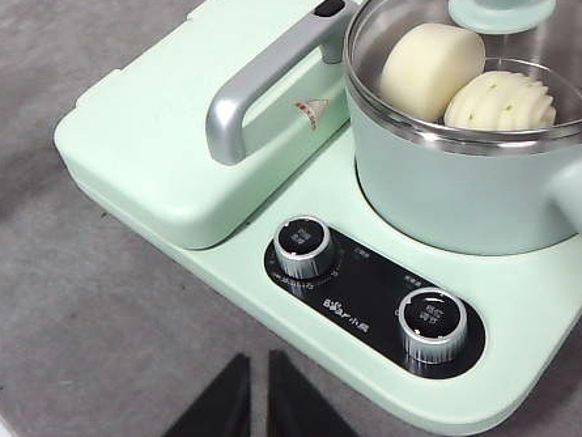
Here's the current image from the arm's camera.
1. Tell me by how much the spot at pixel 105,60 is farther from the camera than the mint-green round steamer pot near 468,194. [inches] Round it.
13
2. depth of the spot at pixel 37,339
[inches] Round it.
16
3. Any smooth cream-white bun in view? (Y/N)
Y.
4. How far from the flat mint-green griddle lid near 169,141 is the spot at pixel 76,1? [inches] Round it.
17
